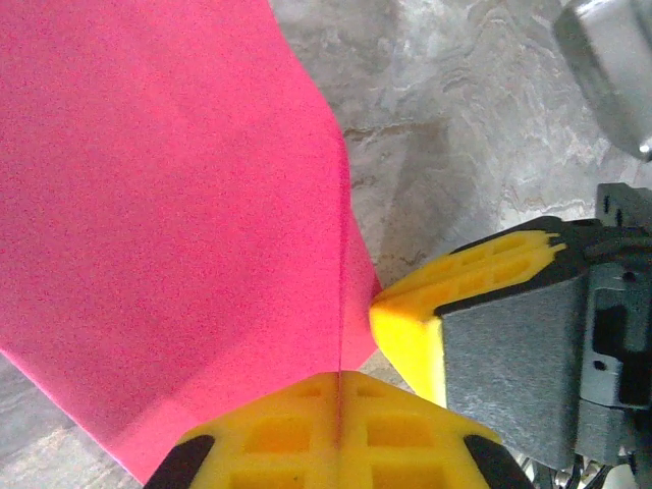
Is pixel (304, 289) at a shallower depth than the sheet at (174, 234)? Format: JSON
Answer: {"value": false}
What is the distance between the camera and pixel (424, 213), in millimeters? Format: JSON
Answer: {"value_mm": 159}
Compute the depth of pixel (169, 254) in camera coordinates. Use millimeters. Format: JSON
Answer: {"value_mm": 100}
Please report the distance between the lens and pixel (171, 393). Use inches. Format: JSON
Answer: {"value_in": 4.2}
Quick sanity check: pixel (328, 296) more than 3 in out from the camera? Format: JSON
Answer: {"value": true}
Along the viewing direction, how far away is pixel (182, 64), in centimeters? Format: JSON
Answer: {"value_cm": 9.5}
